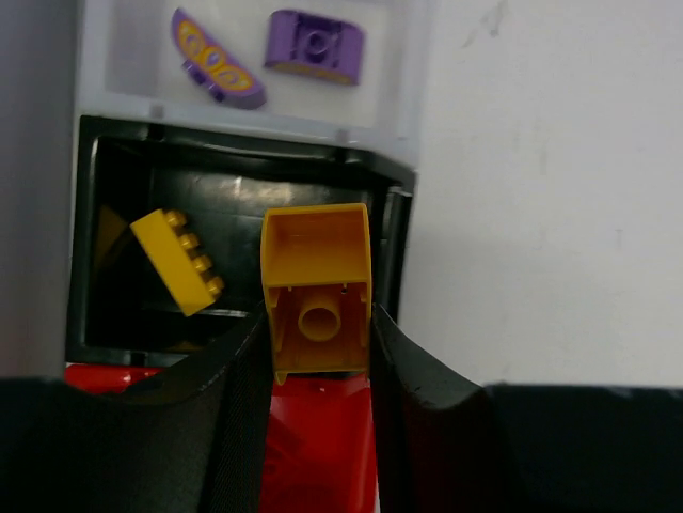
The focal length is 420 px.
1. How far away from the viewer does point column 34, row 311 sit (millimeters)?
271 mm.
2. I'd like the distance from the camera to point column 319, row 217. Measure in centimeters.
14.1 cm.
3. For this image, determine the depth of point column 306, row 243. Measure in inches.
5.7 in.
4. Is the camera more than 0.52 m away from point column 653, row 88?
No.
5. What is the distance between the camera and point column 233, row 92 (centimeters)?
24.0 cm.
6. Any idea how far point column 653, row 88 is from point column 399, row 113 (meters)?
0.215 m.
